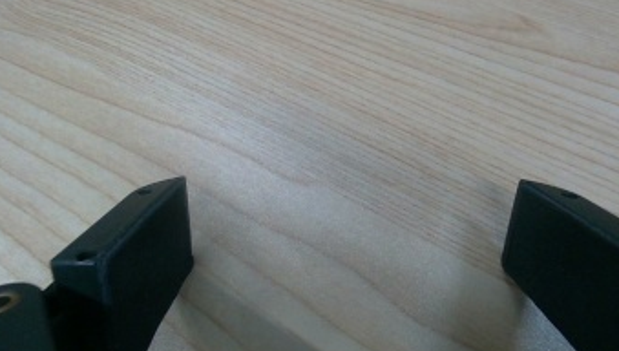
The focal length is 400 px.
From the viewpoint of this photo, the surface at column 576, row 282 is 0.072 metres away.
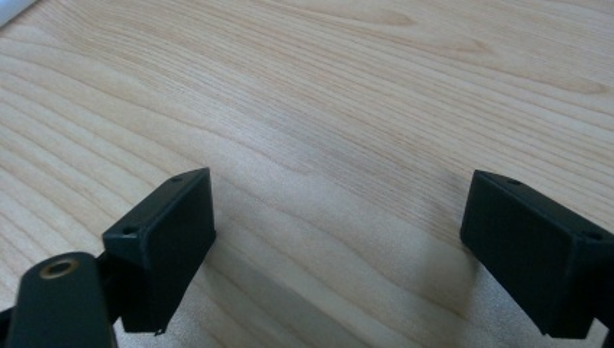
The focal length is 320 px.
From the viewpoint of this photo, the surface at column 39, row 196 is 0.109 metres away.
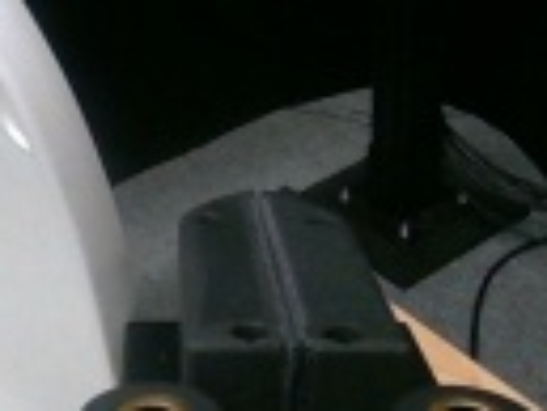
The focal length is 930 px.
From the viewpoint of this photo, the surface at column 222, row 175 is 1.637 metres away.
